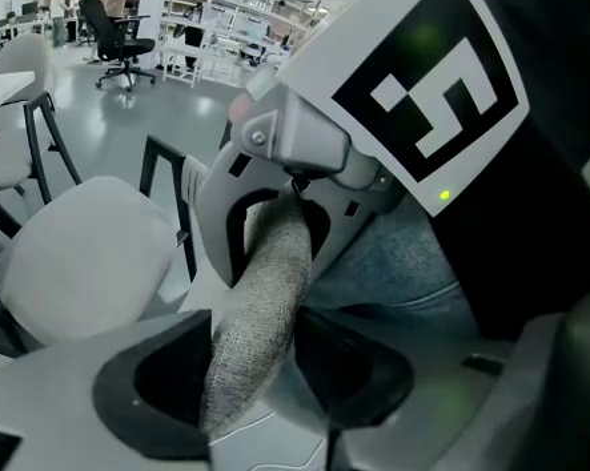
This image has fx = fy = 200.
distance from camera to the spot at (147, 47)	109 centimeters
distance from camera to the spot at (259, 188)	11 centimeters
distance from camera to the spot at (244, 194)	11 centimeters
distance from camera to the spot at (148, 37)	121 centimeters
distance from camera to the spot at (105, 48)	84 centimeters
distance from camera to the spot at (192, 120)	151 centimeters
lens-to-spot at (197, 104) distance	169 centimeters
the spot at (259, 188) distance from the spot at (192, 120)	196 centimeters
